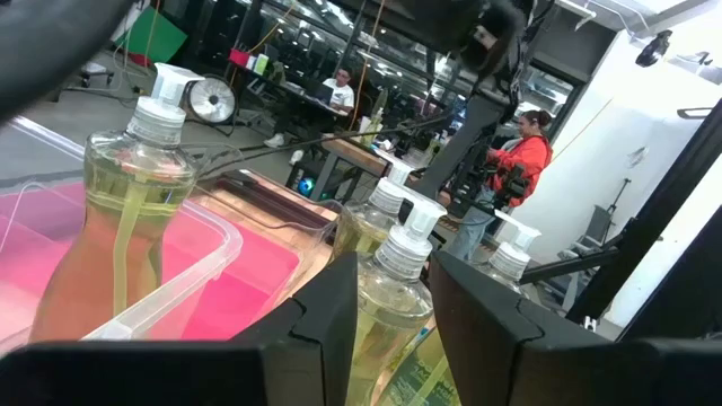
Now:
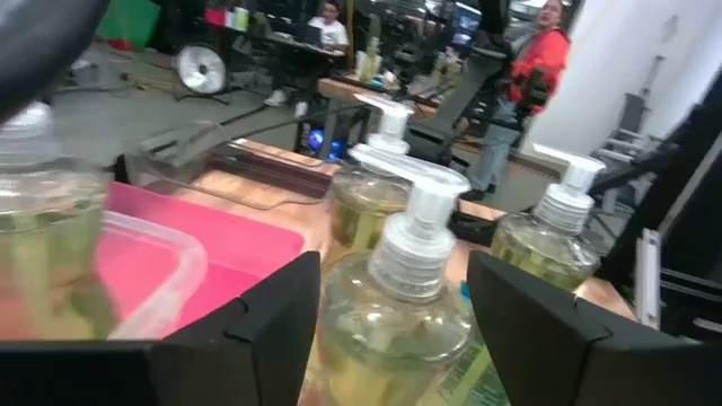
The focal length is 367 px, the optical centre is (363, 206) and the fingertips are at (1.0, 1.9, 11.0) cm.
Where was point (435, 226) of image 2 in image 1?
[422, 235]
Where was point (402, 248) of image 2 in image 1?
[399, 243]
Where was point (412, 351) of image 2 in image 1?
[396, 308]
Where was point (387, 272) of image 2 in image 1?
[387, 257]
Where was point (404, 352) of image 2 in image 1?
[391, 307]
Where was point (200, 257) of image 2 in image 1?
[238, 240]
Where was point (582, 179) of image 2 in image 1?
[525, 241]
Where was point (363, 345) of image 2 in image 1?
[366, 299]
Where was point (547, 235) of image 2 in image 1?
[496, 277]
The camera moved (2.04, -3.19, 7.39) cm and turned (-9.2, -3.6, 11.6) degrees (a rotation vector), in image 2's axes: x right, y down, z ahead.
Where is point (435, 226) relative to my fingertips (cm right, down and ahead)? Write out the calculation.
Same point in image 1: (422, 235)
Lens distortion: small
With the camera's turn undone = (422, 235) rotated by (9.2, 3.6, -11.6) degrees = (445, 161)
Disparity in y = 161 - 226 = -65 px
Pixels from centre = 161 - 206 = -45 px
Depth = (focal length * move down - pixels from centre * move ahead) / disparity = (367 * (-3.19) - (-45) * 7.39) / (-65) = (-1170.73 - (-332.55)) / (-65) = -838.18 / (-65) = 12.9 cm
Right of the camera = (x - centre x) * depth / focal length = (435 - 363) * 12.9 / 367 = 2.5 cm
Down from the camera = (y - centre y) * depth / focal length = (226 - 206) * 12.9 / 367 = 0.7 cm
Offset = (right, down, depth) - fingertips = (2.5, 0.7, 12.9) - (1.0, 1.9, 11.0) = (1.5, -1.2, 1.9) cm
If I closed now, would that point be between the fingertips? no
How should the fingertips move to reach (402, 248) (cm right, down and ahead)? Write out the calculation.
Same point in image 1: (399, 243)
Lens distortion: small
With the camera's turn undone = (399, 243) rotated by (9.2, 3.6, -11.6) degrees = (423, 174)
Disparity in y = 174 - 248 = -74 px
Pixels from centre = 174 - 206 = -32 px
Depth = (focal length * move down - pixels from centre * move ahead) / disparity = (367 * (-3.19) - (-32) * 7.39) / (-74) = (-1170.73 - (-236.48)) / (-74) = -934.25 / (-74) = 12.6 cm
Right of the camera = (x - centre x) * depth / focal length = (402 - 363) * 12.6 / 367 = 1.3 cm
Down from the camera = (y - centre y) * depth / focal length = (248 - 206) * 12.6 / 367 = 1.4 cm
Offset = (right, down, depth) - fingertips = (1.3, 1.4, 12.6) - (1.0, 1.9, 11.0) = (0.3, -0.5, 1.6) cm
If I closed now, would that point be between the fingertips? no
